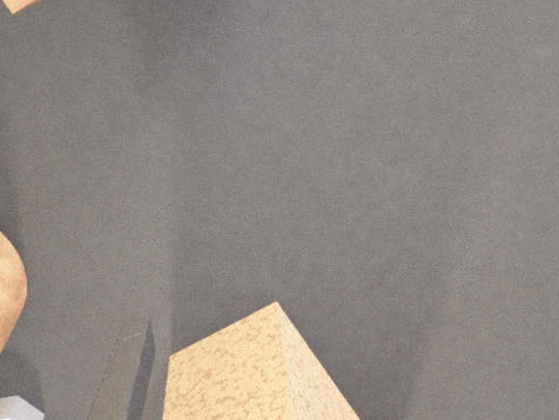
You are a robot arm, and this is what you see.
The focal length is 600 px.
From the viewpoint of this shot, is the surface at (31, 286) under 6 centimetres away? No.
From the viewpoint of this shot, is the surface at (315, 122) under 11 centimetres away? No.
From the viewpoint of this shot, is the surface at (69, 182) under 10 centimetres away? No.
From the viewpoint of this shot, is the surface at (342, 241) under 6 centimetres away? No.
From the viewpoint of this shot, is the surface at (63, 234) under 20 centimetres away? Yes.
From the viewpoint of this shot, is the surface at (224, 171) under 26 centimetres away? Yes.
